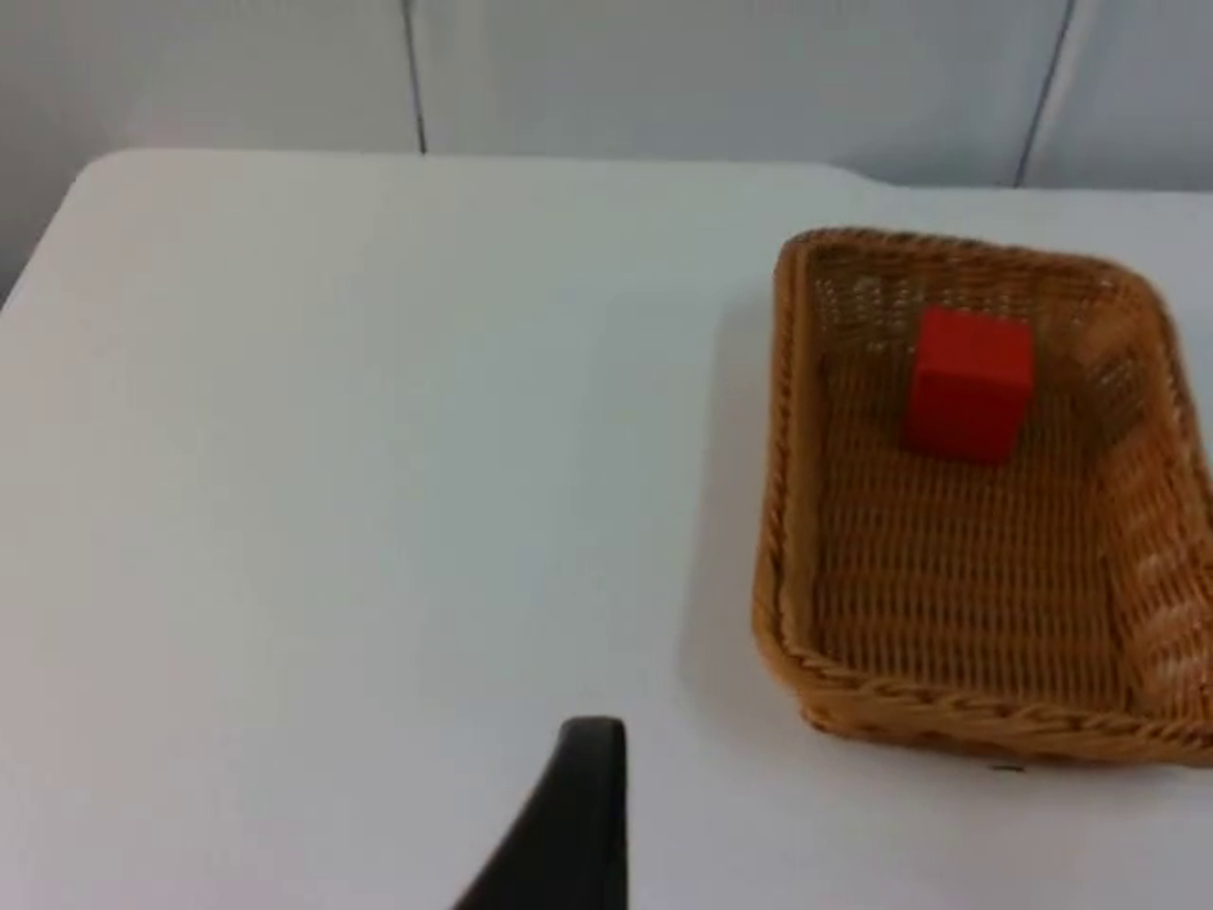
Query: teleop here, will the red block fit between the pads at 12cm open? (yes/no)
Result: yes
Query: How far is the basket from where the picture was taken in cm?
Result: roughly 49.8cm
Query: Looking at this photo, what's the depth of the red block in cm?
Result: roughly 52.2cm
